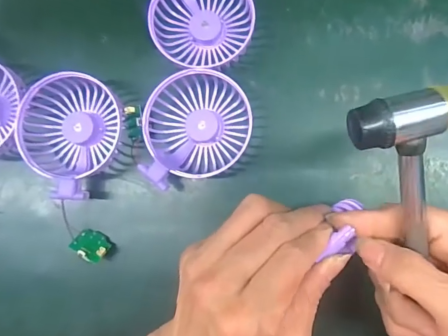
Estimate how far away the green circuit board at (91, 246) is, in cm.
32.8
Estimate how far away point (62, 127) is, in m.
0.320
